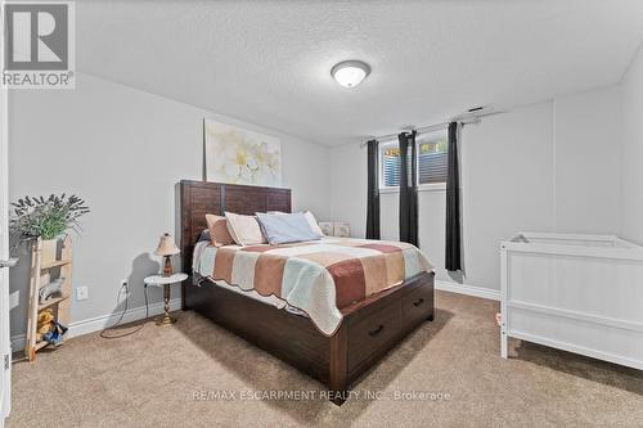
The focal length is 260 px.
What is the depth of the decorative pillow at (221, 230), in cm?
268.1
